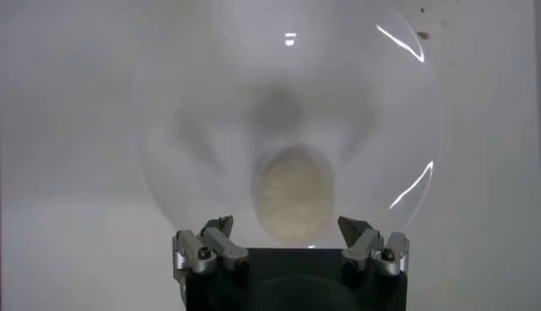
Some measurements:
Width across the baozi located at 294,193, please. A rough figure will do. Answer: 0.08 m
